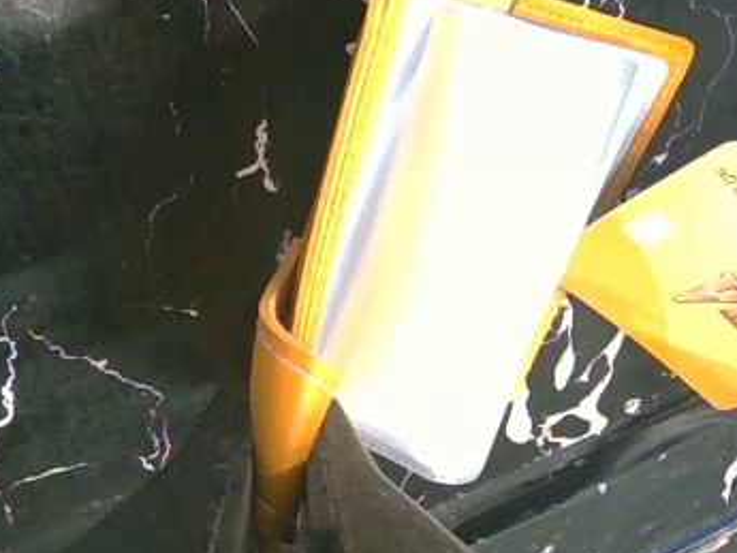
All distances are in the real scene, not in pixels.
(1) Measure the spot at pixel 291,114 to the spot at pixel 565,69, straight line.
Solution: About 2.6 inches.
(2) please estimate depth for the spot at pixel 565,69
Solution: The depth is 5.1 inches.
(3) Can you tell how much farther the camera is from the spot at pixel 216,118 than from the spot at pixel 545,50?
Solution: Roughly 1.7 inches farther from the camera.
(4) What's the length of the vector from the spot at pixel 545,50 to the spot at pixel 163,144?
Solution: They're about 2.9 inches apart.
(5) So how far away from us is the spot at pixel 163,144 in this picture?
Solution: That's 6.7 inches.
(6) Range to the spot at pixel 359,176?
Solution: 4.8 inches.
